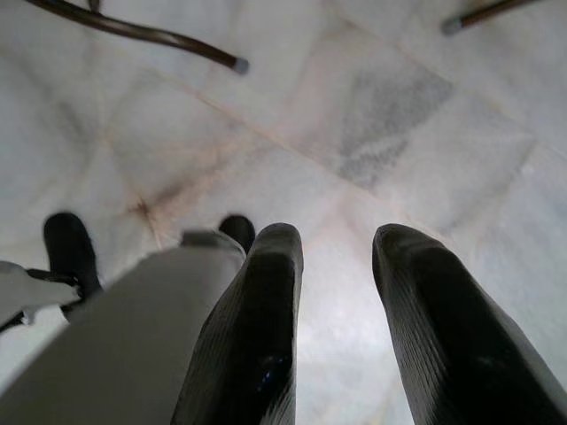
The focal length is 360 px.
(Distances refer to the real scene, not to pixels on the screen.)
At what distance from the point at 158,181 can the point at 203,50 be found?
0.235 m

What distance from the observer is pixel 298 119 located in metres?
0.641

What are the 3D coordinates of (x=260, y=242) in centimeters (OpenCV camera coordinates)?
(-0.5, 0.7, 8.0)

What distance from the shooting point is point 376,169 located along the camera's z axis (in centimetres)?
64.7

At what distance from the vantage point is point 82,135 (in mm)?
628

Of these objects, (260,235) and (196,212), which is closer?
(260,235)

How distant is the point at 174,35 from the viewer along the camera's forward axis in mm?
531

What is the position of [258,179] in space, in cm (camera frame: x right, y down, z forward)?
(-4.8, -5.3, 63.8)

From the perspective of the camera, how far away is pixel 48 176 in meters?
0.626

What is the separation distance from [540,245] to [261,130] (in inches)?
21.85

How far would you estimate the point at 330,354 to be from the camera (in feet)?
2.122

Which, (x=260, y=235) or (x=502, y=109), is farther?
(x=502, y=109)

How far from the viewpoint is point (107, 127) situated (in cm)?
63.0

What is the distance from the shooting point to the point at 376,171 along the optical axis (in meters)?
0.647

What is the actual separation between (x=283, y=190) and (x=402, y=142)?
0.769ft

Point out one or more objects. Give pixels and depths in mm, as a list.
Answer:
- pale tiled floor (372, 125): 646 mm

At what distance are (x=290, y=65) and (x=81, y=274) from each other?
1.648 ft
